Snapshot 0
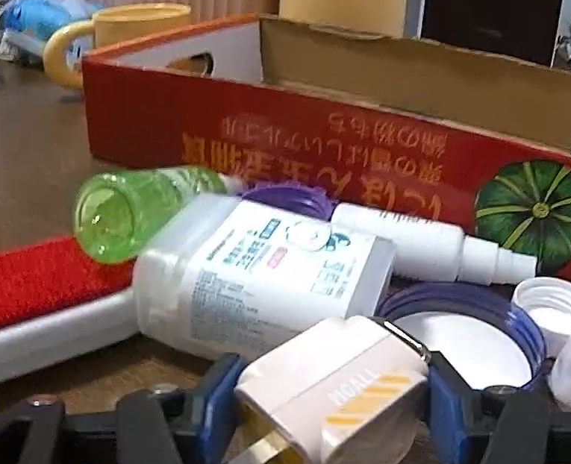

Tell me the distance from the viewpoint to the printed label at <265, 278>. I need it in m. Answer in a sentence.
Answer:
The distance from the camera to the printed label at <265, 278> is 0.180 m.
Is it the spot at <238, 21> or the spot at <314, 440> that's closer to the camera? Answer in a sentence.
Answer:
The nearer to the camera, of the spot at <238, 21> and the spot at <314, 440>, is the spot at <314, 440>.
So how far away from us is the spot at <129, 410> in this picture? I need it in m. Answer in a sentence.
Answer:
The distance from the camera to the spot at <129, 410> is 0.091 m.
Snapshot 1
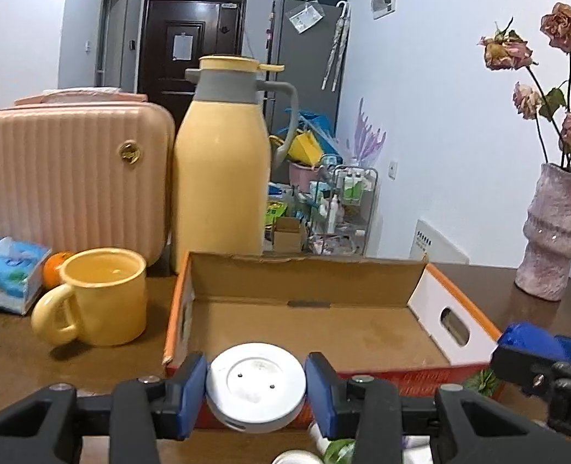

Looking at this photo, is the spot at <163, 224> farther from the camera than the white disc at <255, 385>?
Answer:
Yes
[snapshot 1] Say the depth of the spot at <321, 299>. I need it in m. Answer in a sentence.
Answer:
The spot at <321, 299> appears at a camera distance of 0.534 m.
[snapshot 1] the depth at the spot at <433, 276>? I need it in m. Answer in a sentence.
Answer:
Relative to the camera, the spot at <433, 276> sits at a depth of 0.518 m.
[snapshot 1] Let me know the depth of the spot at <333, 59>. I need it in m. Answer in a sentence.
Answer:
The estimated depth of the spot at <333, 59> from the camera is 2.903 m.
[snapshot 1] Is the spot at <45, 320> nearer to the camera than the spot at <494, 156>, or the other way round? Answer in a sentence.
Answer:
When the spot at <494, 156> and the spot at <45, 320> are compared by distance to the camera, the closer is the spot at <45, 320>.
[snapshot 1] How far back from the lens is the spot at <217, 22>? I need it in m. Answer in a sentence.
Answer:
The estimated depth of the spot at <217, 22> from the camera is 4.181 m.
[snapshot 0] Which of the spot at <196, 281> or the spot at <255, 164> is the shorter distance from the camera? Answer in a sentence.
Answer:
Between the spot at <196, 281> and the spot at <255, 164>, the one closer to the camera is the spot at <196, 281>.
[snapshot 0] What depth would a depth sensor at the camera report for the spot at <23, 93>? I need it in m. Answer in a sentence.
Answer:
The spot at <23, 93> is at a depth of 0.510 m.
